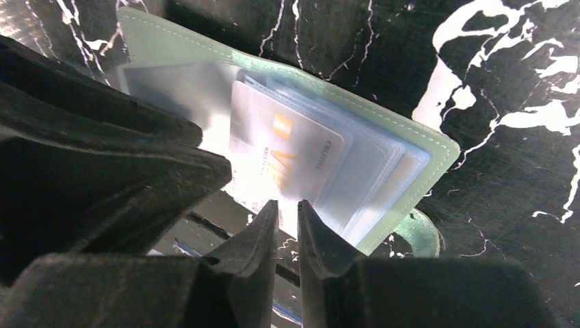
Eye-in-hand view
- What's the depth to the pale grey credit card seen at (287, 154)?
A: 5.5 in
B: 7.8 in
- A: 5.5 in
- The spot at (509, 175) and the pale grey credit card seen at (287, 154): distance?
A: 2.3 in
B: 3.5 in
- B: 3.5 in
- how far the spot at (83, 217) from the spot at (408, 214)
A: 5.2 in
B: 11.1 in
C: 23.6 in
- A: 5.2 in
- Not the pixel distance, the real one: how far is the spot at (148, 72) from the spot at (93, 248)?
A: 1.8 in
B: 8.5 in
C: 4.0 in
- C: 4.0 in
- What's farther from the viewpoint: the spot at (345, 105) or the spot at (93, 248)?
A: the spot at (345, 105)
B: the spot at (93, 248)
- A: the spot at (345, 105)
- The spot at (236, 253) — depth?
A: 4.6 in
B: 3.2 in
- B: 3.2 in
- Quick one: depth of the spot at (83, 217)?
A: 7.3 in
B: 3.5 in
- B: 3.5 in
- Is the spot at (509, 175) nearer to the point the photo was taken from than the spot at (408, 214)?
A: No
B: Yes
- B: Yes
